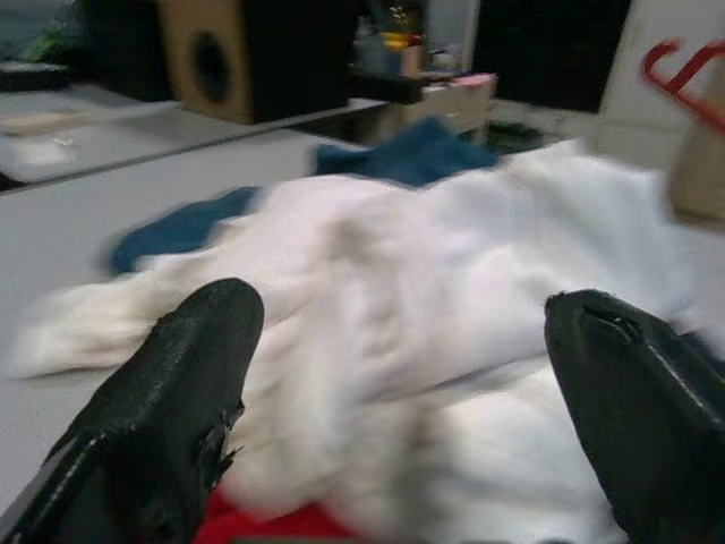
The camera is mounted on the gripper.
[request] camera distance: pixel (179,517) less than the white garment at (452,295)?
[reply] Yep
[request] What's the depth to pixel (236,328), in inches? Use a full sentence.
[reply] The estimated depth of pixel (236,328) from the camera is 3.4 in.
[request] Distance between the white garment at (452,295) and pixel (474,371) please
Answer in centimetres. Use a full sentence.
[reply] A straight line from the white garment at (452,295) to pixel (474,371) would be 3.0 cm long.
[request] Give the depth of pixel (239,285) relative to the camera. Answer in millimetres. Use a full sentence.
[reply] Pixel (239,285) appears at a camera distance of 95 mm.
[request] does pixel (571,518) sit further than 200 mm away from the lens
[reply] Nope
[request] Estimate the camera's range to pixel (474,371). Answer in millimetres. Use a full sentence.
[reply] Pixel (474,371) lies at roughly 172 mm from the camera.
